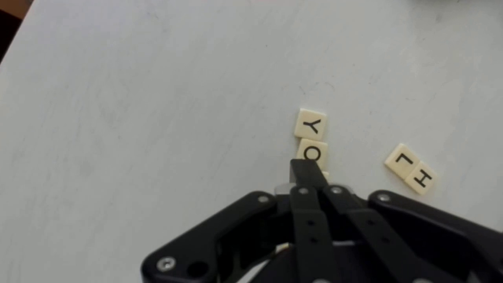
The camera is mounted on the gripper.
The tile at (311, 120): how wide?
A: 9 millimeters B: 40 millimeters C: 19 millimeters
C

